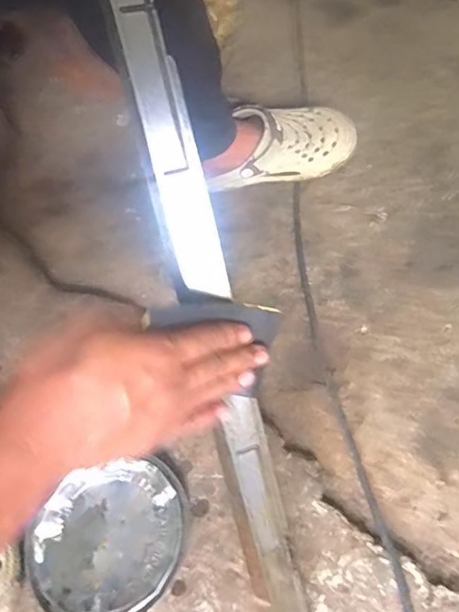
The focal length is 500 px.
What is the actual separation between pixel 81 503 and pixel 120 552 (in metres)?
0.063

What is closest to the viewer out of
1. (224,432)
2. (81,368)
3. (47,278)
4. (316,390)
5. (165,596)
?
(81,368)

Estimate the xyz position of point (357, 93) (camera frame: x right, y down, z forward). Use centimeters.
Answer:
(22.3, -37.3, 80.5)

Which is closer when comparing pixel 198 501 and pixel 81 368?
pixel 81 368

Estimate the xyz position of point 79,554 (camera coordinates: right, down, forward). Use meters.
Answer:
(-0.143, 0.240, 0.546)

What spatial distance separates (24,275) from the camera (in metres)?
0.683

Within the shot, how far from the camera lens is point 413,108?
0.782m

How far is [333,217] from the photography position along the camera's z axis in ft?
2.283

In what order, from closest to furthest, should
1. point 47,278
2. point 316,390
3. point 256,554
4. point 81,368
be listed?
point 81,368
point 256,554
point 316,390
point 47,278

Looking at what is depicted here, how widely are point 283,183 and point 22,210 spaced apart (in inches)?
14.89

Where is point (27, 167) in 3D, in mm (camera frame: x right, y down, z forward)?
(-305, -217, 777)

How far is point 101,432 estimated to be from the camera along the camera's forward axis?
0.289 metres

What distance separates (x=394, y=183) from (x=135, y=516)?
551mm

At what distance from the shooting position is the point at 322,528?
534 millimetres

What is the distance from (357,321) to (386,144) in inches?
12.29

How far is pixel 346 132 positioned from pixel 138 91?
17.37 inches

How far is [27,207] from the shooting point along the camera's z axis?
74.4cm

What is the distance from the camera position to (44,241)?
2.342 feet

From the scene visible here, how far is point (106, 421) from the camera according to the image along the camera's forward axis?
289 mm

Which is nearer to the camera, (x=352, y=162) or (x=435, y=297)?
(x=435, y=297)

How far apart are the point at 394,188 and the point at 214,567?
538mm

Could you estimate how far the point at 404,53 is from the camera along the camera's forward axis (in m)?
0.824

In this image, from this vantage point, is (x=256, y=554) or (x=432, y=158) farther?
(x=432, y=158)
